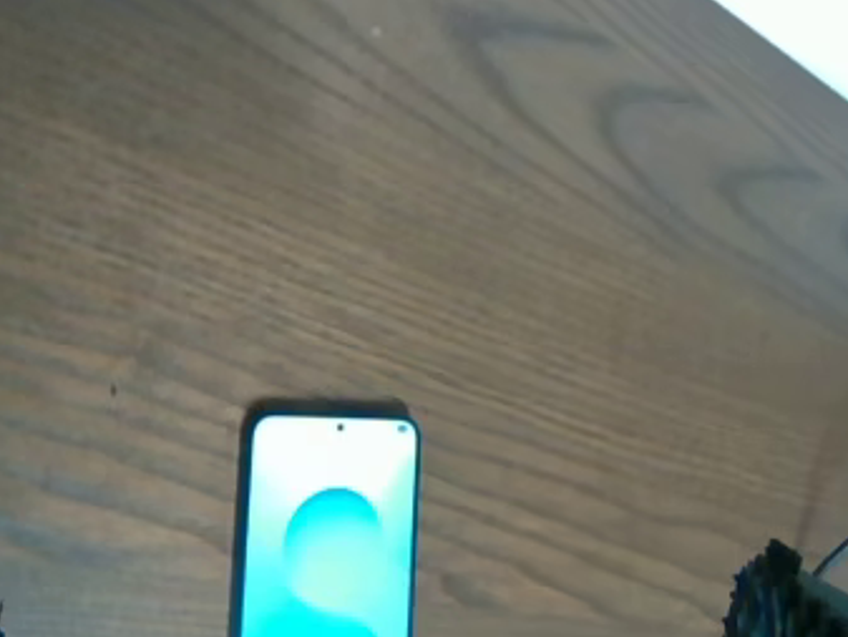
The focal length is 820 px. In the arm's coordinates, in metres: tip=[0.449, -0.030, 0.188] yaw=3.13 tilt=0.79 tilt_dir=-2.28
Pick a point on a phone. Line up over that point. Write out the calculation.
Phone: at (328, 502)
Going straight down, the gripper lands at: (12, 481)
Offset right in the image ≈ 0.110 m
Offset up in the image ≈ -0.010 m
Image right, in the arm's axes = (cos(yaw), sin(yaw)) = (cos(3.13), sin(3.13)) = (-1.000, 0.012)
Image up, in the arm's axes = (-sin(yaw), cos(yaw)) = (-0.012, -1.000)
Move = offset right × image right + offset up × image up = 0.110 × (-1.000, 0.012) + (-0.010) × (-0.012, -1.000) = (-0.110, 0.011) m
Goal = tip + move = (0.449, -0.030) + (-0.110, 0.011) = (0.339, -0.019) m
Distance to move = √((-0.110)² + 0.011²) = 0.111 m
Lined up before the move (within 0.02 m)? 0.111 ≥ 0.02, so no
